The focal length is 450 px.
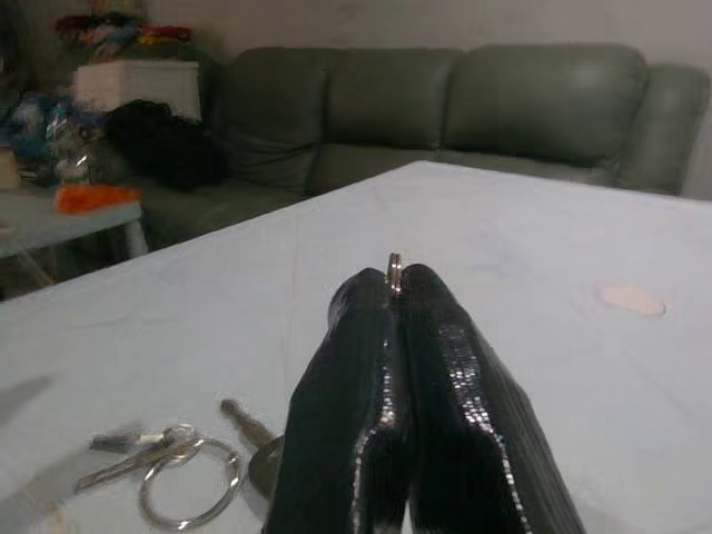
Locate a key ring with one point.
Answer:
(392,264)

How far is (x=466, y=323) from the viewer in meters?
0.071

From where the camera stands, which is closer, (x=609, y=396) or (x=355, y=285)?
(x=355, y=285)

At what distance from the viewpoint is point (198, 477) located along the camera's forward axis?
0.199 m

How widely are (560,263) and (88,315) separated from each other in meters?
0.399

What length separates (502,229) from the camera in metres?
0.501

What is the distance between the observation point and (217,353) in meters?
0.282

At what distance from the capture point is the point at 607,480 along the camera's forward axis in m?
0.205

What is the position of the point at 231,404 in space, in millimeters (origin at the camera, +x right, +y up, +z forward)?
(-66, -76, 239)

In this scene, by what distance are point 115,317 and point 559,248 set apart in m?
0.404

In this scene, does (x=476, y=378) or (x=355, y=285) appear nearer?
(x=476, y=378)

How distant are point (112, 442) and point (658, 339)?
1.124 feet

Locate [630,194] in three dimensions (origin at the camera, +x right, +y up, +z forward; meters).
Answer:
(0.462, 0.113, 0.752)

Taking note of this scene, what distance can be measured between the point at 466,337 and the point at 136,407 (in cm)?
22.6

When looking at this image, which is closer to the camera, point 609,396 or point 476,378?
point 476,378

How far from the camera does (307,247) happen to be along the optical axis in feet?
1.449

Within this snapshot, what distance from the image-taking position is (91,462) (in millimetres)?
206

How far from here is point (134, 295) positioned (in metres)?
0.345
